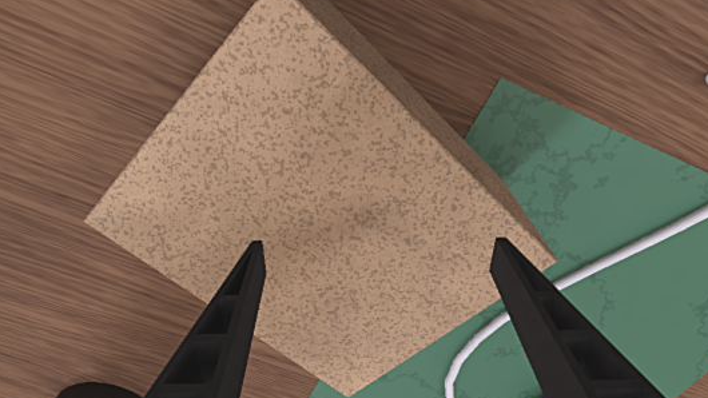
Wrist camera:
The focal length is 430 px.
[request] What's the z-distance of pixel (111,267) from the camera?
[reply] Approximately 11.0 inches
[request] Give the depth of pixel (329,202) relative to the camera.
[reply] Approximately 6.6 inches
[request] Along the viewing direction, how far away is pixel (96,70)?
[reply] Approximately 8.6 inches
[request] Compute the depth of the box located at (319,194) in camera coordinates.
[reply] Approximately 6.5 inches
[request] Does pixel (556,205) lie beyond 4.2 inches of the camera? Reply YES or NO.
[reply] YES
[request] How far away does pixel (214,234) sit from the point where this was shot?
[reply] Approximately 6.9 inches
